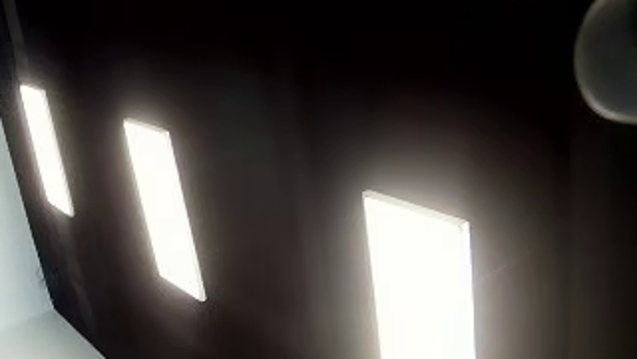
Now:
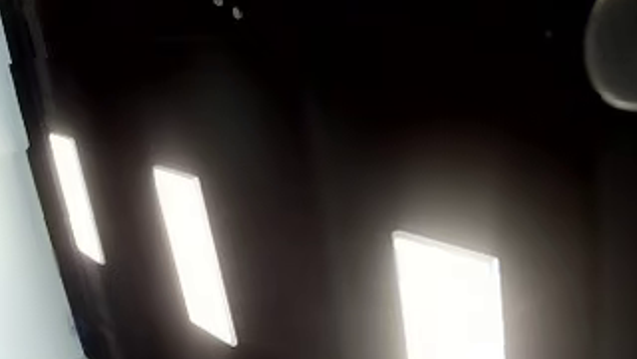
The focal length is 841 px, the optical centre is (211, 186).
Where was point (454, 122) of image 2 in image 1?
[429, 84]
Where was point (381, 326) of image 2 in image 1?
[350, 285]
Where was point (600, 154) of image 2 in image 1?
[575, 122]
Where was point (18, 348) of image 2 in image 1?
out of view
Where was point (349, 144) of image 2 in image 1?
[322, 102]
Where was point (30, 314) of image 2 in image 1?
out of view
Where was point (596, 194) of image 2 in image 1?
[570, 161]
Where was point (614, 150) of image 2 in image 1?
[589, 118]
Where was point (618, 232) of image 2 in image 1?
[591, 200]
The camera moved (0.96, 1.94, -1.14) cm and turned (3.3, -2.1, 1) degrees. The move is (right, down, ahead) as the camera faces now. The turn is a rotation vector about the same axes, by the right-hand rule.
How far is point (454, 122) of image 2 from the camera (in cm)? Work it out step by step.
Match in image 1: (429, 84)
Lens distortion: too large to triangulate
Depth by eye ≈ 402.4 cm
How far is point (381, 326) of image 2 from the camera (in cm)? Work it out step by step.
Match in image 1: (350, 285)
Lens distortion: small
Corrected for the turn = (350, 285) rotated by (-3.3, 2.1, -1) degrees = (385, 333)
Parallax in y = 333 − 326 = 7 px, too small to triangulate
Depth by eye ≈ 485.2 cm
